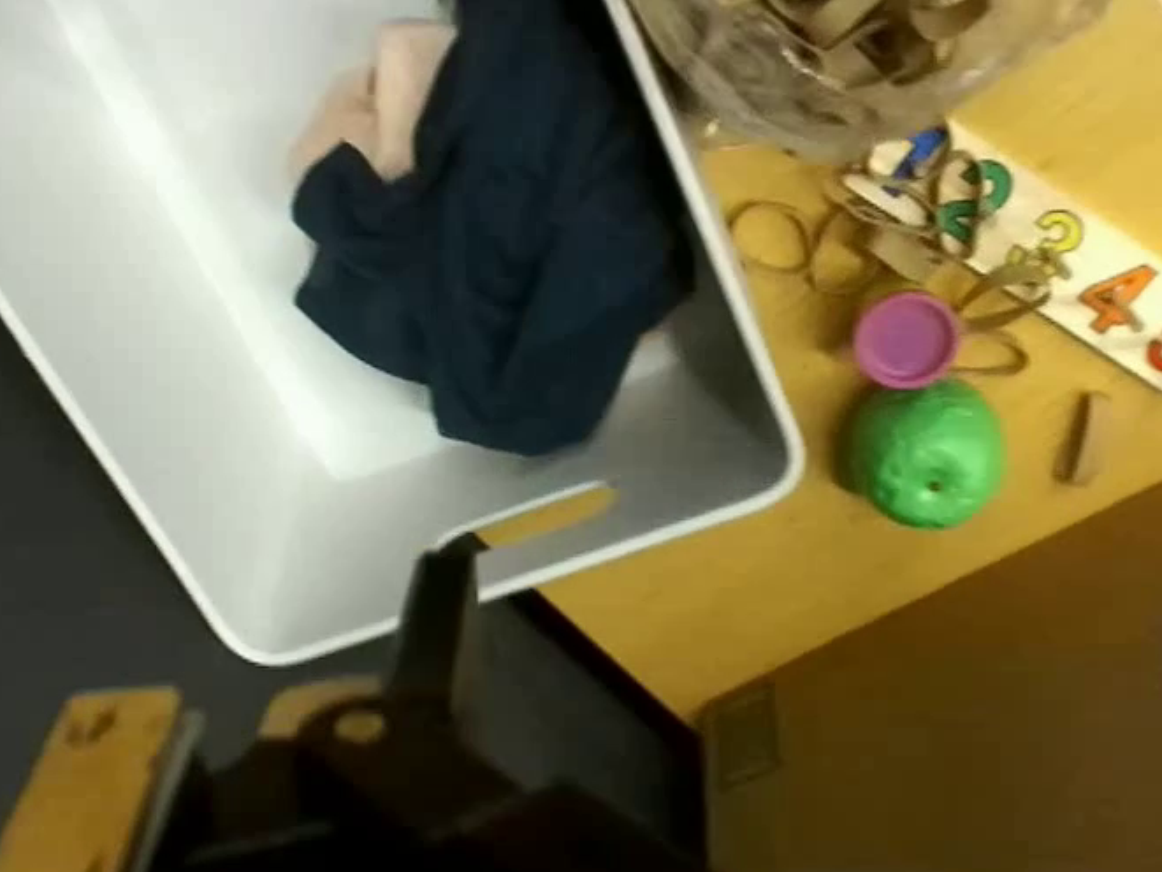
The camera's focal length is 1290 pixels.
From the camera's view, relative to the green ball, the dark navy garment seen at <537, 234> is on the left.
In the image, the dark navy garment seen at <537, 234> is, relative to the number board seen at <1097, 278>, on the left.
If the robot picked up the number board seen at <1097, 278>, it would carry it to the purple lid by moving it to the left in the frame.
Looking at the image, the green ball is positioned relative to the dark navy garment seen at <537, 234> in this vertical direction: down.
